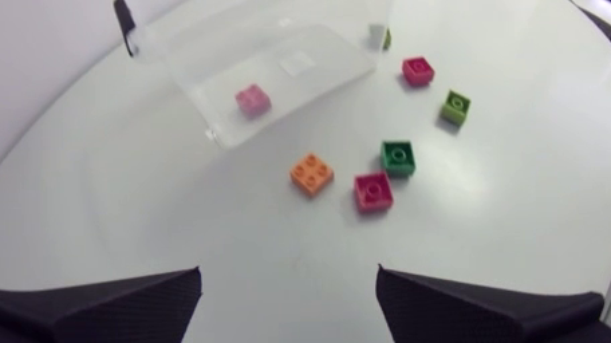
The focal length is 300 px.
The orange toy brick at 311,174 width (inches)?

roughly 1.3 inches

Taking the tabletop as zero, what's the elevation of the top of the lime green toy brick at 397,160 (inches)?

roughly 1.0 inches

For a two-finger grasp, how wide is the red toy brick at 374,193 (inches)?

roughly 1.3 inches

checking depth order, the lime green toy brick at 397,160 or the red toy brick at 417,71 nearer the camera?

the lime green toy brick

